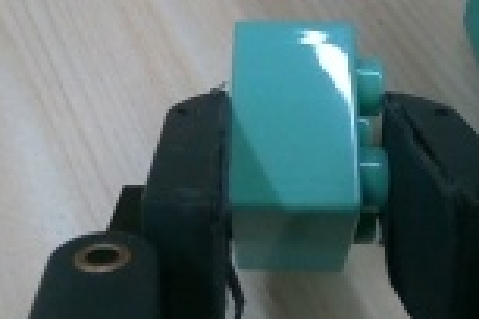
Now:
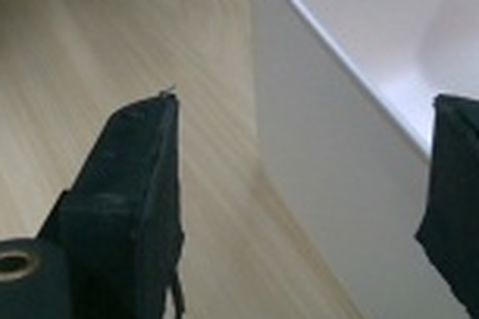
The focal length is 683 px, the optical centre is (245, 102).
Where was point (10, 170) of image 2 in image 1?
out of view
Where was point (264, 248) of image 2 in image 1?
out of view
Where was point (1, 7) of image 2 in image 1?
out of view
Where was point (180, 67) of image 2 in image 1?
out of view
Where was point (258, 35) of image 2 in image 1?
out of view
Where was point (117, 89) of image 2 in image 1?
out of view
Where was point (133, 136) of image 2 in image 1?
on the gripper
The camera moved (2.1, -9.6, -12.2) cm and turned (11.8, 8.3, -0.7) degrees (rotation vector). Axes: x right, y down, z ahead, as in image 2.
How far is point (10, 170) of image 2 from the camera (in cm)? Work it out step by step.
Match in image 1: out of view, so can't triangulate
Estimated depth ≈ 33.4 cm
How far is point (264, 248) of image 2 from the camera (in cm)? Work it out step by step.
Match in image 1: out of view, so can't triangulate
Estimated depth ≈ 30.7 cm
